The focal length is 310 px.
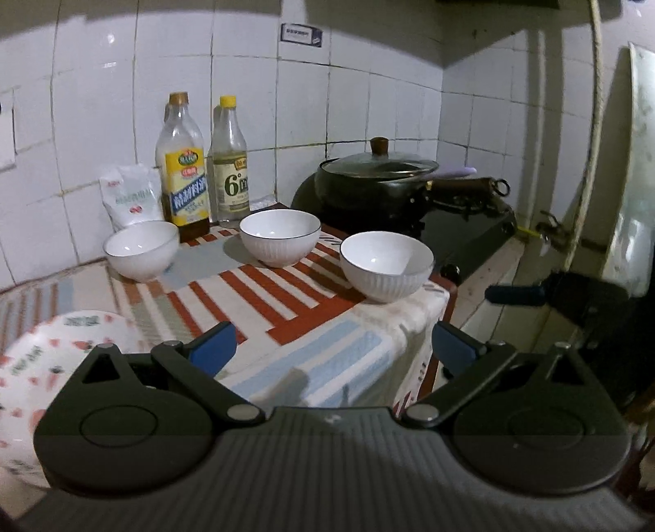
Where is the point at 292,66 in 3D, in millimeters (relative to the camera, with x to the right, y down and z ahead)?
(-85, -415, 585)

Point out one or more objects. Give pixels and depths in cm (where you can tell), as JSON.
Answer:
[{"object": "patterned plate", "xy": [45, 360]}, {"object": "white bag", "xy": [130, 199], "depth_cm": 44.0}, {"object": "black pot", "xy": [379, 180], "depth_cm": 54.0}]

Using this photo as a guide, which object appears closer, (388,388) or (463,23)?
(388,388)

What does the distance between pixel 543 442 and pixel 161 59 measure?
0.620 meters

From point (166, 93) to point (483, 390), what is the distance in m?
0.589

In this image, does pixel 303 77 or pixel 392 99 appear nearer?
pixel 303 77

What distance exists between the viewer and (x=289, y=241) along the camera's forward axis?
397 millimetres

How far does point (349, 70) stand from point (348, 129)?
0.547 feet

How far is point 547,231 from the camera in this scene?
849 millimetres

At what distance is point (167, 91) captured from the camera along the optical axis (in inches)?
17.04

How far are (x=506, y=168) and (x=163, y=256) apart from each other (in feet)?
3.599

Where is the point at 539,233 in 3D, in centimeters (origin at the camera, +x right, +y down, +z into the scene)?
(71.8, -6.6, 86.7)

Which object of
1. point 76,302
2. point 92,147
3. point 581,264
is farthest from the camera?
point 581,264

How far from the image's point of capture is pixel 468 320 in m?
0.582

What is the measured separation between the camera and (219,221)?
0.569m

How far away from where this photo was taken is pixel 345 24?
0.624m

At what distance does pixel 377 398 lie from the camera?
0.323 m

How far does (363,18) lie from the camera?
2.130 ft
